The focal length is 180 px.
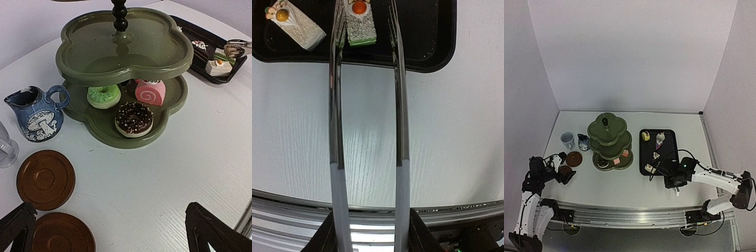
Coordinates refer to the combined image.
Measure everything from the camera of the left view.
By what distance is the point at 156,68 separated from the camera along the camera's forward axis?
22.0 centimetres

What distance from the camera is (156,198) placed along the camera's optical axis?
267mm

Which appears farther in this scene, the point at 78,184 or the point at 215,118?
the point at 215,118

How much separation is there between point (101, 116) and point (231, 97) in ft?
1.04

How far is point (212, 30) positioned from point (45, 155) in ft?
2.31

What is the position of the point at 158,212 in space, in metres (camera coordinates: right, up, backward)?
(0.053, -0.134, -0.254)

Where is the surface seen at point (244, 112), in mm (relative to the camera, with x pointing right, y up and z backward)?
(280, 31, -360)

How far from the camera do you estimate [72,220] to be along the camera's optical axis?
0.786ft

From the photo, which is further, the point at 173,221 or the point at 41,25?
the point at 41,25

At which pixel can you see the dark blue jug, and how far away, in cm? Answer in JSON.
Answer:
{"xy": [37, 115], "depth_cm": 28.2}

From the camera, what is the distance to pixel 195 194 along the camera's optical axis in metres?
0.27

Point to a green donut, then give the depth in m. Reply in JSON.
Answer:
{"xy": [103, 95], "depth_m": 0.333}

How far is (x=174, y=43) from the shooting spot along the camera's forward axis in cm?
26.9

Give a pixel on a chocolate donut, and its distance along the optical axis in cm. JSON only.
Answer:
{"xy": [134, 118], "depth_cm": 31.1}

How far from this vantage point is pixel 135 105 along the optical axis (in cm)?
32.2

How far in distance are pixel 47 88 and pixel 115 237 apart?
35.5cm

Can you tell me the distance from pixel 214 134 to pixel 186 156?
0.266 ft

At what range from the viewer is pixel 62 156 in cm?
29.5

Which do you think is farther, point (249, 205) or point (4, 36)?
point (4, 36)

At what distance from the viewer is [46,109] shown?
0.29 m

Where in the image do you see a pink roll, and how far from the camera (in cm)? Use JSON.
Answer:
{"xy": [146, 91], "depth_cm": 34.1}
